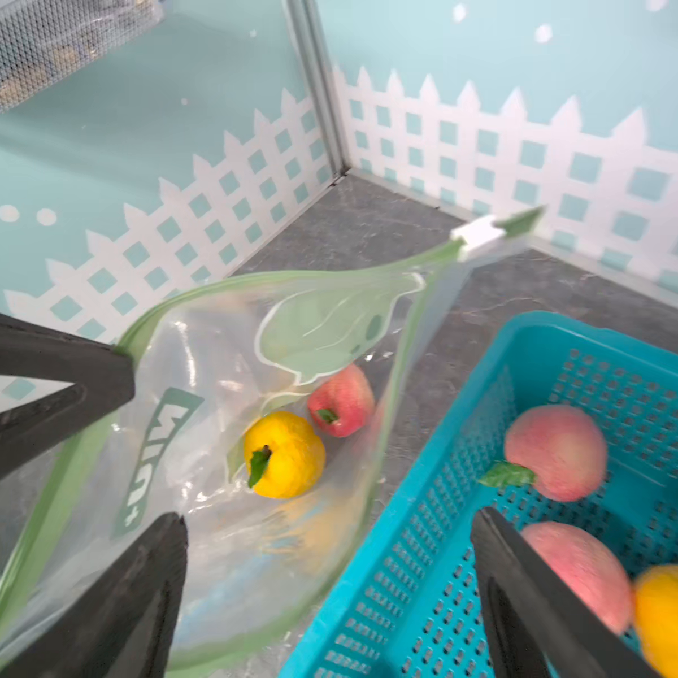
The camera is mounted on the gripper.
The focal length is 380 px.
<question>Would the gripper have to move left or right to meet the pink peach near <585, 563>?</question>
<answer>right</answer>
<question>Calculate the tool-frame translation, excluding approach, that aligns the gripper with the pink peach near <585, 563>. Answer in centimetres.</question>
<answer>right: 16.8 / down: 15.2</answer>
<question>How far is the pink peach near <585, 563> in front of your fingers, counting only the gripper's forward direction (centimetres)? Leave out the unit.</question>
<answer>9.7</answer>
